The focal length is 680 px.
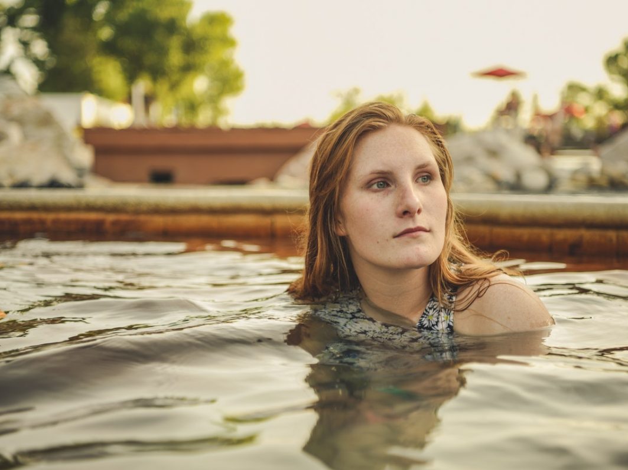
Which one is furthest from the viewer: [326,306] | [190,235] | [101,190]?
[101,190]

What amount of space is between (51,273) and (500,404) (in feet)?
12.9

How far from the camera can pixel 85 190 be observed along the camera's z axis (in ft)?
30.6

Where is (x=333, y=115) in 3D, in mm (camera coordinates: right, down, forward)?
(787, -4802, 27209)

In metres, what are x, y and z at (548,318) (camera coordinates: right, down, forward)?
(1.10, 0.39, 3.14)

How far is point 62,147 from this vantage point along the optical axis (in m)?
16.3

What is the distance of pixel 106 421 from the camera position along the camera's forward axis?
198cm

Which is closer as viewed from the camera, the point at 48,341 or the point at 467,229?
the point at 48,341

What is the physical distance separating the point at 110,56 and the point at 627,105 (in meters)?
45.2

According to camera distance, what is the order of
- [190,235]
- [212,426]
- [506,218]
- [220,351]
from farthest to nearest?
[190,235] > [506,218] > [220,351] > [212,426]

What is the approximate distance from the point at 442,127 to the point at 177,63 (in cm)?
3179

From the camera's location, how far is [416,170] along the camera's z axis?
9.35ft

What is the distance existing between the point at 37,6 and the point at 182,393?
2388 inches

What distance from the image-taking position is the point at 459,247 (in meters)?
3.43

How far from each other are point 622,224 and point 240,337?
3.72 metres

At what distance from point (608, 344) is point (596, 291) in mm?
1392

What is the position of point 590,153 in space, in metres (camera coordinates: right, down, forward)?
(12.05, -3.58, 29.26)

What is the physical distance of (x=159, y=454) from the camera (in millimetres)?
1741

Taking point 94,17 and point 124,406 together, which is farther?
point 94,17

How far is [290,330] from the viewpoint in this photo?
10.3 ft

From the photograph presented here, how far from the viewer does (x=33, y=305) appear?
396 centimetres

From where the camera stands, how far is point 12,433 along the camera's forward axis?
6.14 feet

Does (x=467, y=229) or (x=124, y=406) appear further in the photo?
(x=467, y=229)
